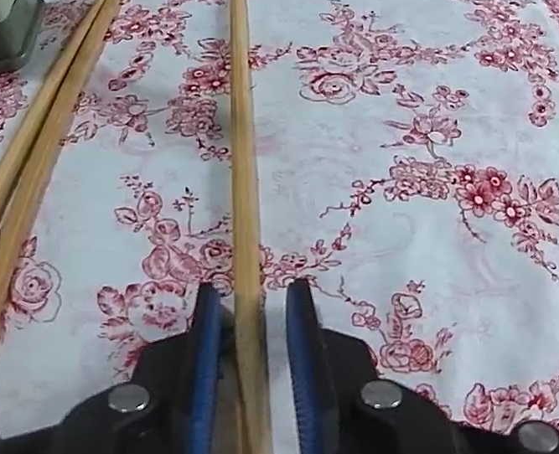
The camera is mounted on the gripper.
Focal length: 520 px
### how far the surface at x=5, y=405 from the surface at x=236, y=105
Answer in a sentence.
The surface at x=236, y=105 lies at a distance from the surface at x=5, y=405 of about 12.0 cm.

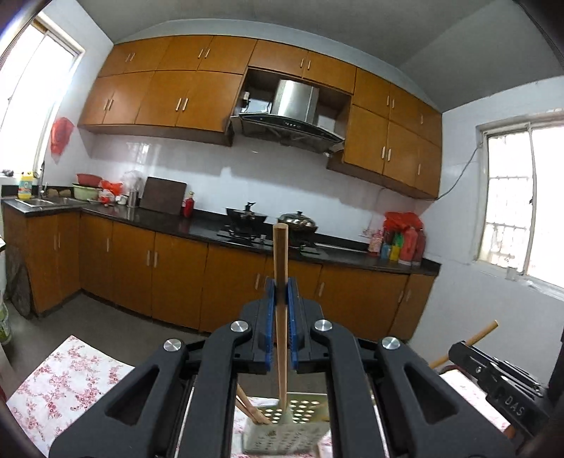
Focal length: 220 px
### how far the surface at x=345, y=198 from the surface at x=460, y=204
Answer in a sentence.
The surface at x=460, y=204 lies at a distance from the surface at x=345, y=198 of about 111.7 cm.

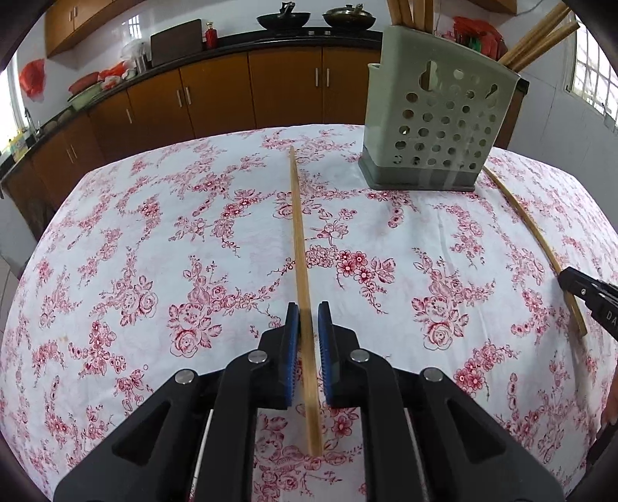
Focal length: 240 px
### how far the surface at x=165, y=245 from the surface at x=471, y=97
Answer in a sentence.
The surface at x=471, y=97 lies at a distance from the surface at x=165, y=245 of about 27.3 cm.

